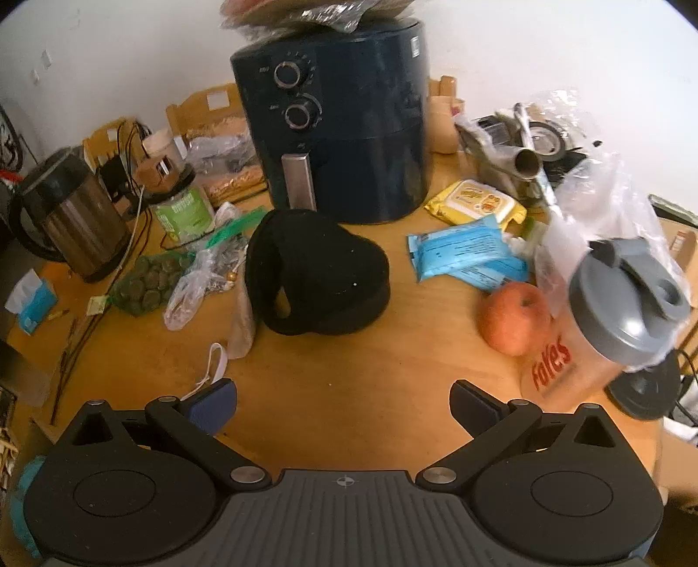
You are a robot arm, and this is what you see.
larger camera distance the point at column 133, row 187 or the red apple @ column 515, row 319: The point at column 133, row 187.
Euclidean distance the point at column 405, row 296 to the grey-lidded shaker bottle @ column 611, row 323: 250 millimeters.
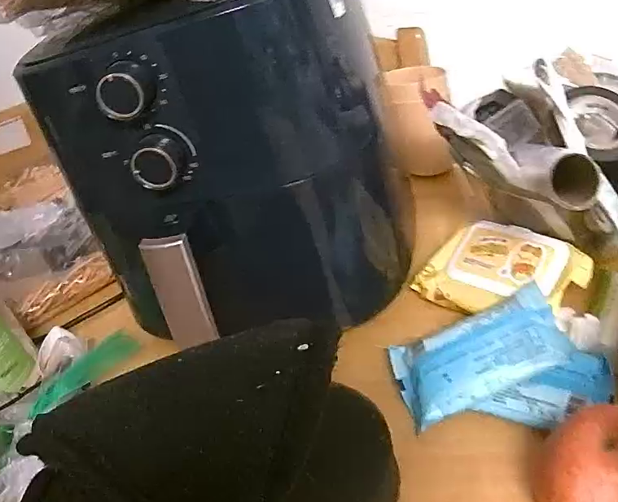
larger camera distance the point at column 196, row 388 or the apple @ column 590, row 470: The apple @ column 590, row 470.
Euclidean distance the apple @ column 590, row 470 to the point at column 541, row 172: 175 millimeters.
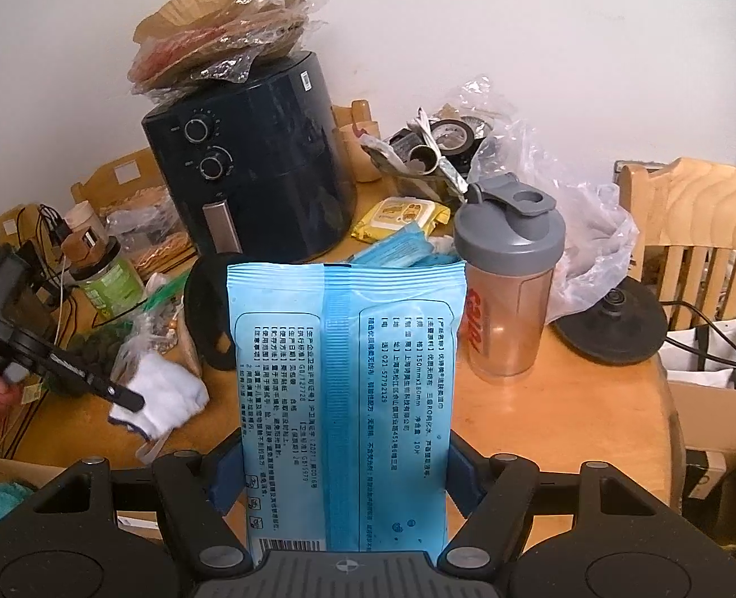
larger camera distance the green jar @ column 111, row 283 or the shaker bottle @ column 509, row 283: The green jar.
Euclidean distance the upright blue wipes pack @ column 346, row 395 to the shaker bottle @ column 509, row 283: 217 millimeters.
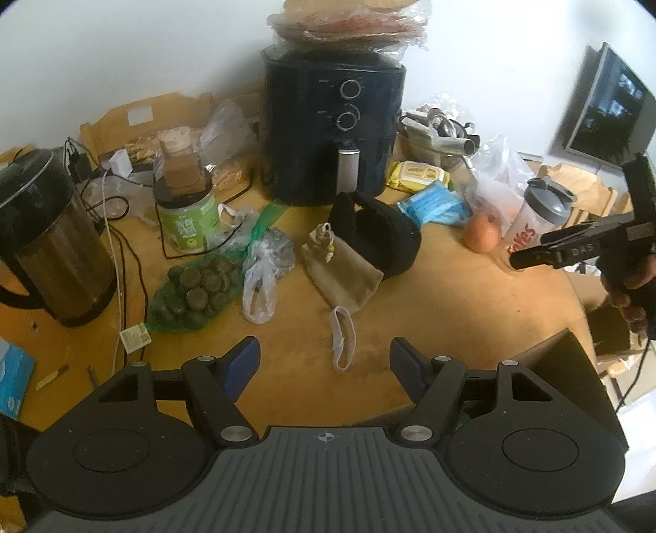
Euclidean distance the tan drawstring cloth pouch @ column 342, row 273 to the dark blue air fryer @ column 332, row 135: 212 millimeters.
